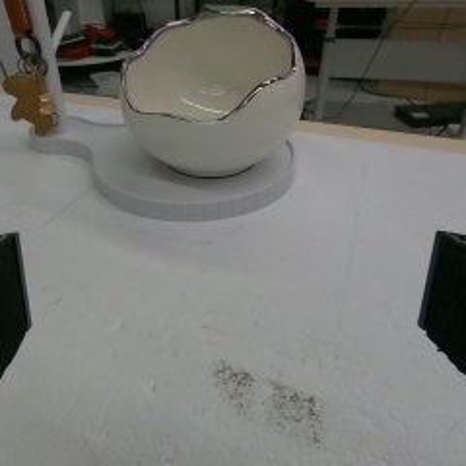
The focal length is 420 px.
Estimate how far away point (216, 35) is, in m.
0.32
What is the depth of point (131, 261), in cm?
26.5
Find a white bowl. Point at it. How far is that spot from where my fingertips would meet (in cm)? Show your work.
Where the fingertips would meet: at (211, 257), depth ≈ 11.2 cm
White bowl: at (214, 72), depth ≈ 34.5 cm
Ahead = object depth − fingertip depth = 34.5 − 11.2 = 23.3 cm
Right of the fingertips ≈ 2.1 cm
Down from the fingertips ≈ -13.7 cm
Straight-line distance = √(ahead² + right² + down²) = √(23.3² + 2.1² + (-13.7)²) = 27.1 cm
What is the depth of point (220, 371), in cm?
19.7
